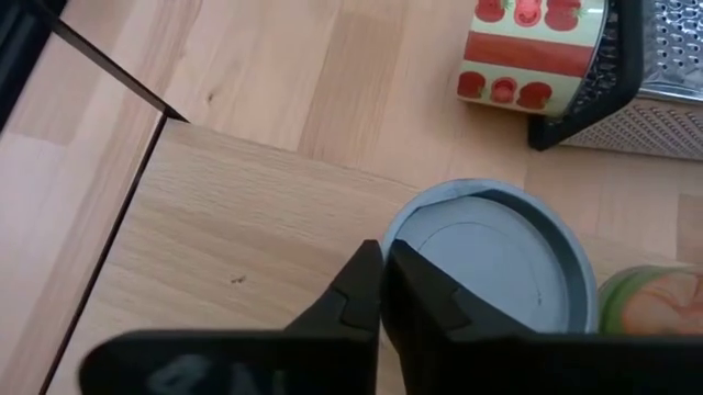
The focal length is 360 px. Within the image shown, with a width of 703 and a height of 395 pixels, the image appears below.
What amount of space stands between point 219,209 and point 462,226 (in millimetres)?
114

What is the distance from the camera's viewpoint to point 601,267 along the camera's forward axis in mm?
168

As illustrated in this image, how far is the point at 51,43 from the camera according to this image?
0.241m

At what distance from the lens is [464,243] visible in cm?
11.0

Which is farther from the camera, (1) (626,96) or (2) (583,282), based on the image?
(1) (626,96)

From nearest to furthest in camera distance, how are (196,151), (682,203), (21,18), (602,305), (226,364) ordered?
(226,364) < (602,305) < (196,151) < (682,203) < (21,18)

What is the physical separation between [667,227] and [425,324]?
232 millimetres

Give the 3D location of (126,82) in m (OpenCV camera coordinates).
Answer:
(-0.146, -0.074, 0.231)

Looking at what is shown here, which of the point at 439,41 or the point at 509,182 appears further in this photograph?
the point at 439,41

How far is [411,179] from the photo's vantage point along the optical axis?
218 millimetres

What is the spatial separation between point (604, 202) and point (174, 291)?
0.805ft

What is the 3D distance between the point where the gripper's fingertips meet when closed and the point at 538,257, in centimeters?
4.8

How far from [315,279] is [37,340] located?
16.9 cm

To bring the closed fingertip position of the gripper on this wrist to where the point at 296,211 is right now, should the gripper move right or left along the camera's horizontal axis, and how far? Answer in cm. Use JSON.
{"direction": "left", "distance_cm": 3.7}

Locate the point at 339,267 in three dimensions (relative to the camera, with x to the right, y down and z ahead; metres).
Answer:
(-0.005, 0.033, 0.164)

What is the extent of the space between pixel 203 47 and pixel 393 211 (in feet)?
0.572

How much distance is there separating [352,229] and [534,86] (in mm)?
118

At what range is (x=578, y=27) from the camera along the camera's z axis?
0.164 m

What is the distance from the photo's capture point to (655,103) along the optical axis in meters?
0.160

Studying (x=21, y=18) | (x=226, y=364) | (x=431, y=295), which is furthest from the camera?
(x=21, y=18)

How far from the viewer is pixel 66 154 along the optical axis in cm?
22.3

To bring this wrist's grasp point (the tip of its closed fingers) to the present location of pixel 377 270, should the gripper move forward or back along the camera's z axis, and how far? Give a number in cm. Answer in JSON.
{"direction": "back", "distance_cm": 2.9}

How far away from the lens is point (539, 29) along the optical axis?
16.7cm

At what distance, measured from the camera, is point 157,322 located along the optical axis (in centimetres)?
15.7

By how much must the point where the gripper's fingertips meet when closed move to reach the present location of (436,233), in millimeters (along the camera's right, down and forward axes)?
(16, -7, 1)

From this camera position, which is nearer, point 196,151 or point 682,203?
point 196,151

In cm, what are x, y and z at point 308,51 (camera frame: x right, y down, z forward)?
(-2.9, -9.7, 23.8)
